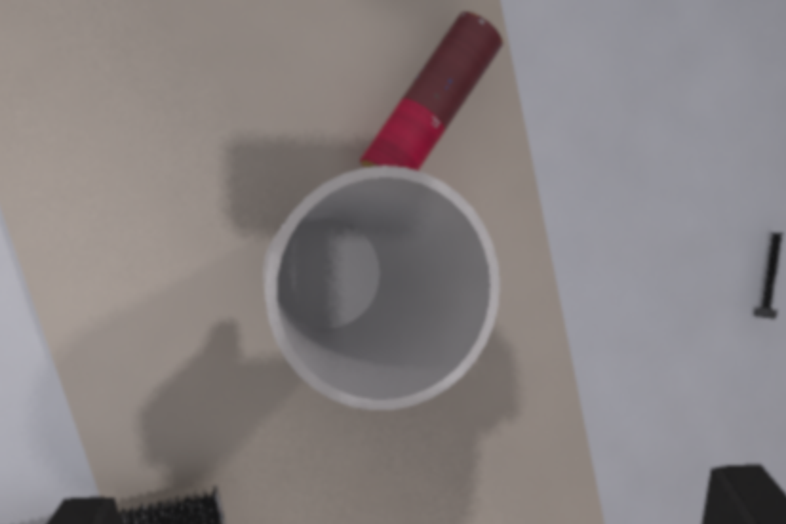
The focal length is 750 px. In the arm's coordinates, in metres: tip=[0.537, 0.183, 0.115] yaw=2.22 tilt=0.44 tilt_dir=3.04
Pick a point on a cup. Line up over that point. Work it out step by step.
Cup: at (381, 288)
Spot straight below the gripper: (253, 334)
Error right in the picture ≈ 0.050 m
Error up in the picture ≈ 0.015 m
Picture right, in the arm's axes = (cos(yaw), sin(yaw)) = (cos(2.22), sin(2.22)) = (-0.605, 0.797)
Picture up, in the arm's axes = (-sin(yaw), cos(yaw)) = (-0.797, -0.605)
Move = error right * picture right + error up * picture up = 0.050 * (-0.605, 0.797) + 0.015 * (-0.797, -0.605) = (-0.042, 0.031) m
Target = tip + move = (0.537, 0.183) + (-0.042, 0.031) = (0.495, 0.214) m
Distance to move = sqrt((-0.042)^2 + 0.031^2) = 0.052 m
Already lined up (within 0.02 m)? 0.052 >= 0.02, so no
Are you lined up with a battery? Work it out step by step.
Battery: at (436, 94)
Spot straight below the gripper: (253, 334)
Error right in the picture ≈ 0.072 m
Error up in the picture ≈ 0.087 m
Picture right, in the arm's axes = (cos(yaw), sin(yaw)) = (cos(2.22), sin(2.22)) = (-0.605, 0.797)
Picture up, in the arm's axes = (-sin(yaw), cos(yaw)) = (-0.797, -0.605)
Move = error right * picture right + error up * picture up = 0.072 * (-0.605, 0.797) + 0.087 * (-0.797, -0.605) = (-0.113, 0.005) m
Target = tip + move = (0.537, 0.183) + (-0.113, 0.005) = (0.424, 0.188) m
Distance to move = sqrt((-0.113)^2 + 0.005^2) = 0.113 m
Lined up (within 0.02 m)? 0.113 >= 0.02, so no
